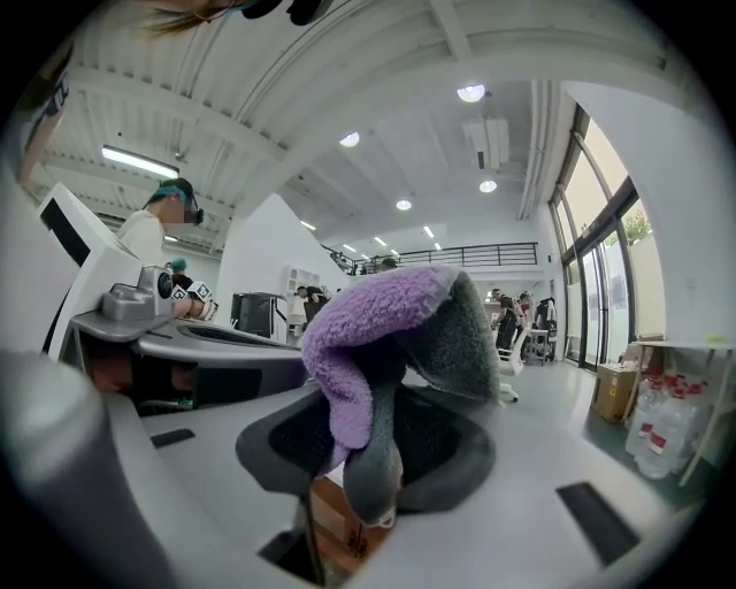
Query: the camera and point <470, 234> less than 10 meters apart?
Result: yes
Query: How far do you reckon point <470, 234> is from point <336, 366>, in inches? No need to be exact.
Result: 252
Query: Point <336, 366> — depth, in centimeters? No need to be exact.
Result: 7
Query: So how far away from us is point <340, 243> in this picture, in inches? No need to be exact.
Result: 256
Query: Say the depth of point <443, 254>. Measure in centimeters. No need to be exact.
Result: 561
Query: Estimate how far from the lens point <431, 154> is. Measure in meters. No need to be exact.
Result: 3.44
